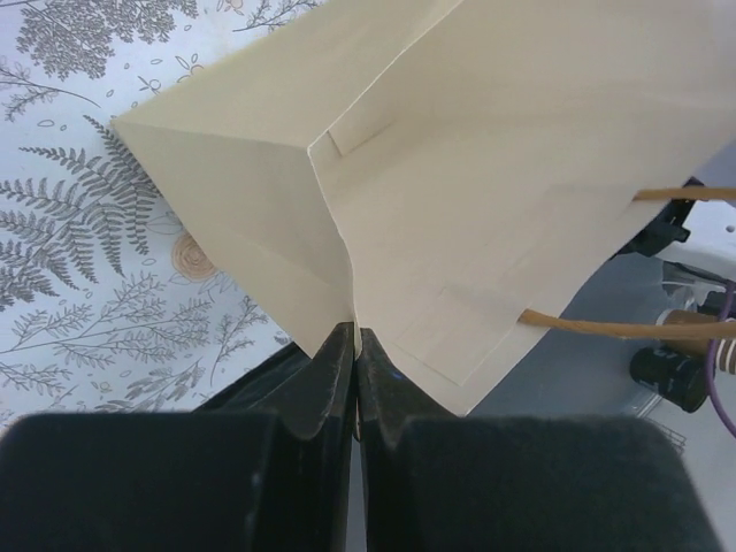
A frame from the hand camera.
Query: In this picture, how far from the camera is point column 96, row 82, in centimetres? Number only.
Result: 29.3
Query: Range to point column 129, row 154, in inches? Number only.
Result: 12.3
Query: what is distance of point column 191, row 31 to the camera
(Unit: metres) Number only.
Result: 0.314
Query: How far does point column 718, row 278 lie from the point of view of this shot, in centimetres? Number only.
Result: 73.3
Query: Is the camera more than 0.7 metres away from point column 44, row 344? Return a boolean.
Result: False
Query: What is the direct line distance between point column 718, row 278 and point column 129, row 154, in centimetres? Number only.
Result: 86.5
